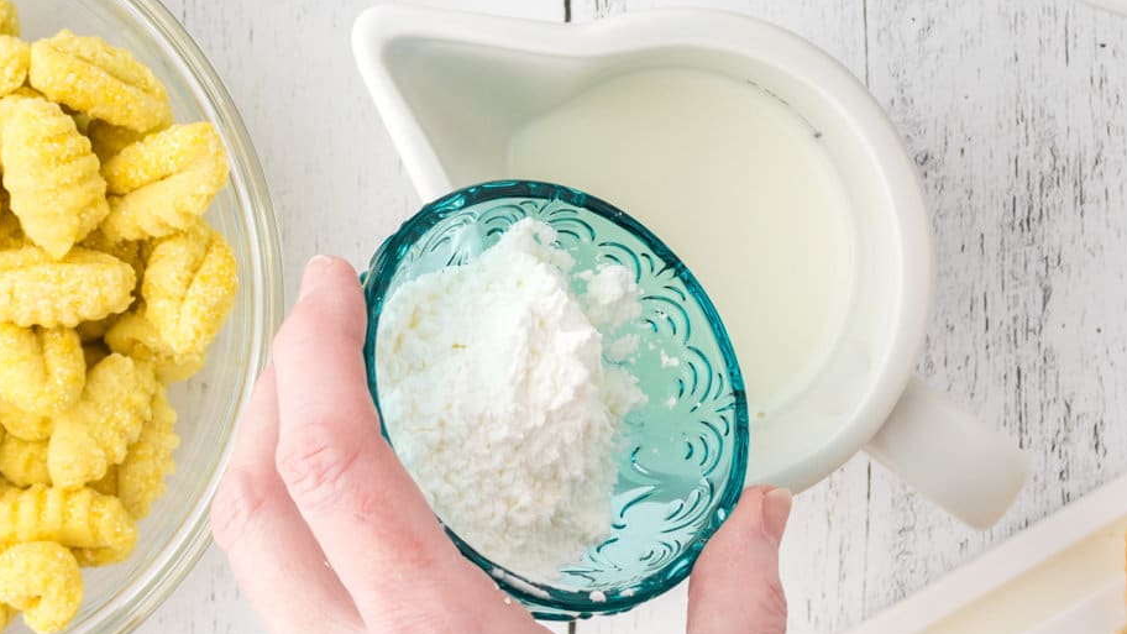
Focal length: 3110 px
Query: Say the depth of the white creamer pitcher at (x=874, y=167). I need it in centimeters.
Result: 58.7
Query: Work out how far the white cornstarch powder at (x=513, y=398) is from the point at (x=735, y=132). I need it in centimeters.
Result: 10.4
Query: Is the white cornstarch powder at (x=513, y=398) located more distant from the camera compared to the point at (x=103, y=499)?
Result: no
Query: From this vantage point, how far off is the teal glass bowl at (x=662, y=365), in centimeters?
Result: 56.0
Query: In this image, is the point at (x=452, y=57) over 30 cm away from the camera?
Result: yes
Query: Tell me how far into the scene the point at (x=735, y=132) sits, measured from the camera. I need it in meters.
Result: 0.600
